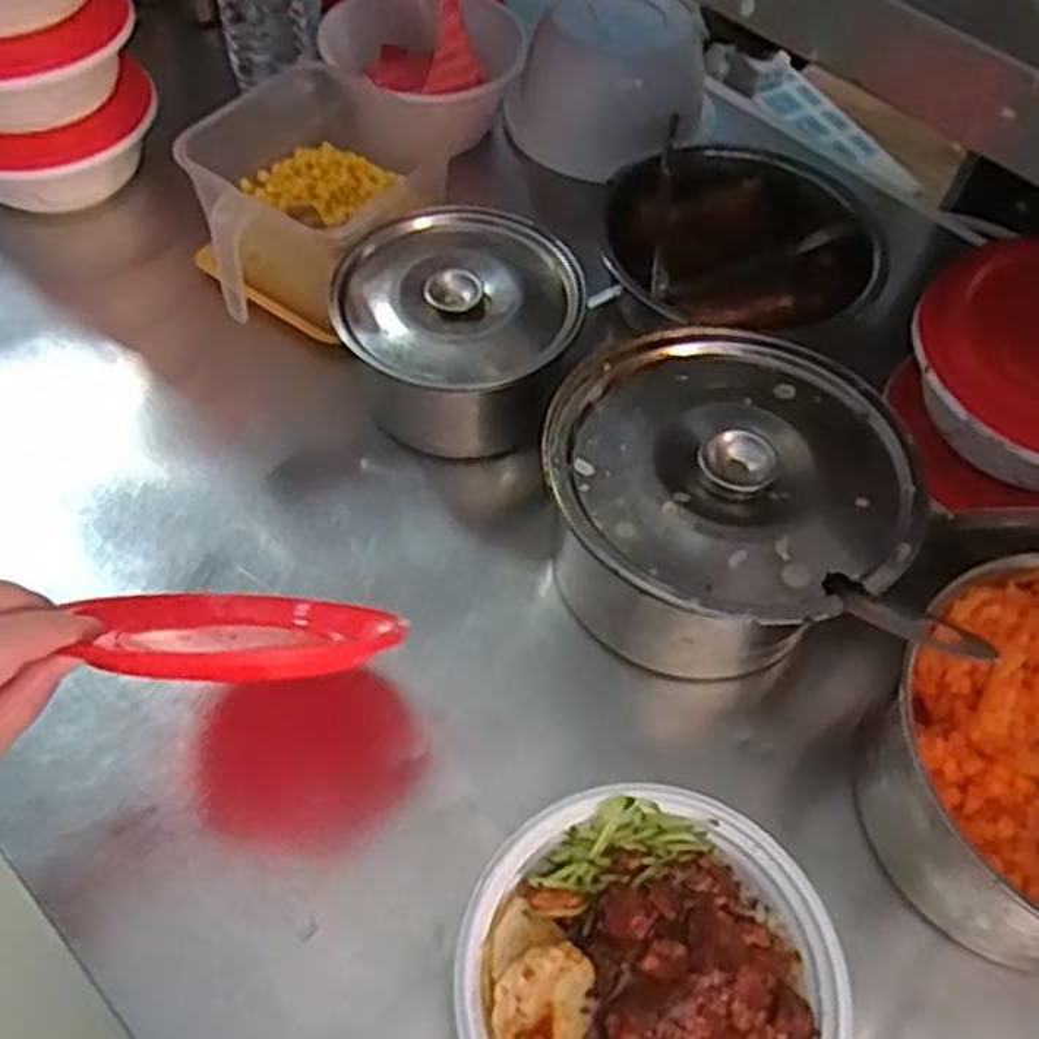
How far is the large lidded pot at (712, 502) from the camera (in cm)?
55.4
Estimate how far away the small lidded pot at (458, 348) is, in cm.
61.9
